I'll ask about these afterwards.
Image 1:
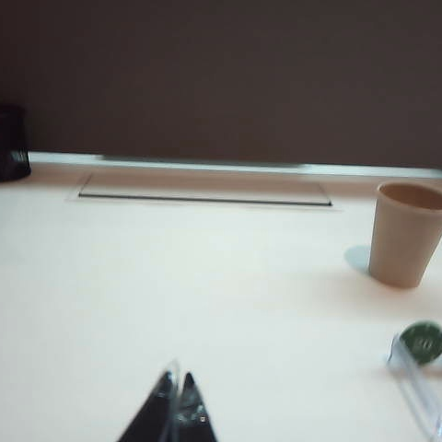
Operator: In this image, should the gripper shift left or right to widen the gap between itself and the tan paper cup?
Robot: left
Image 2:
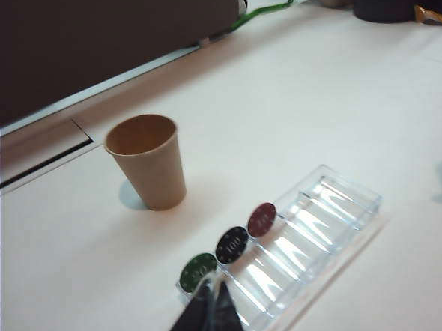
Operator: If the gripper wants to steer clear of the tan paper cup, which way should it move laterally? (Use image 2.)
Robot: right
